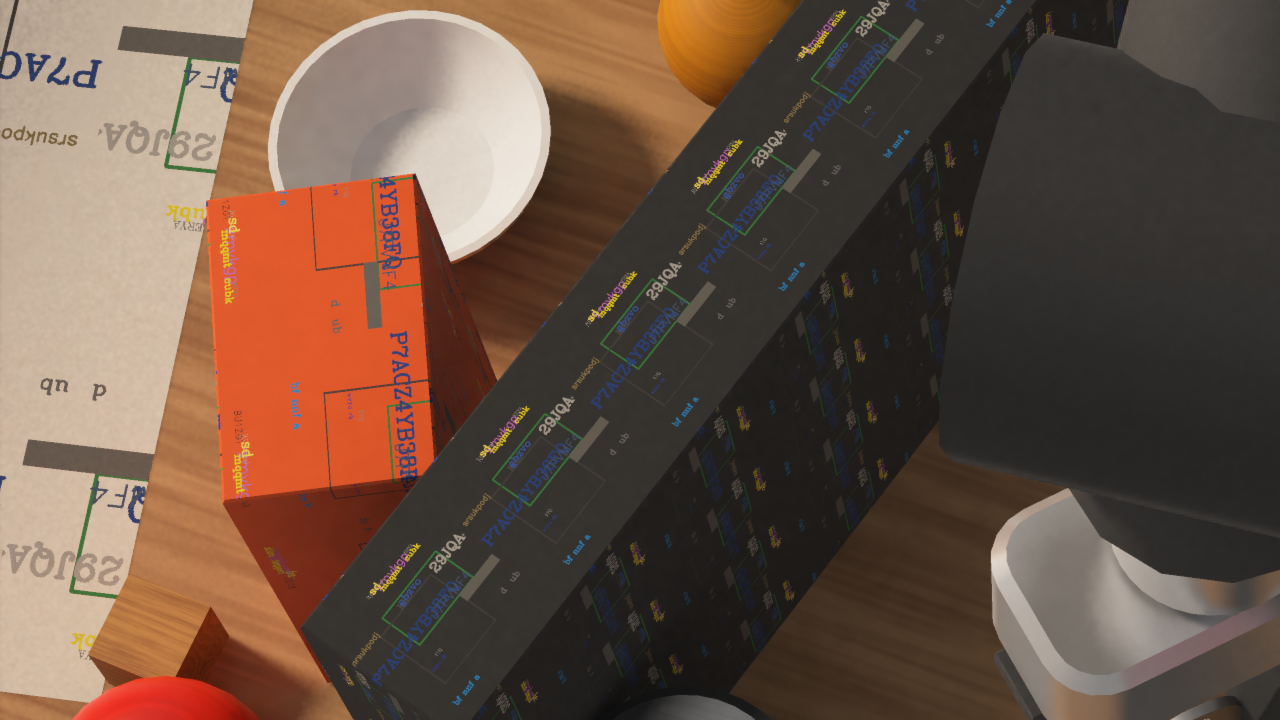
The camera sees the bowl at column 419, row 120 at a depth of 5.0 ft.
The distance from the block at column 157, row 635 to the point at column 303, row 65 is 0.7 ft.
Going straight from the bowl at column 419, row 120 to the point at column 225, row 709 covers 0.8 ft.
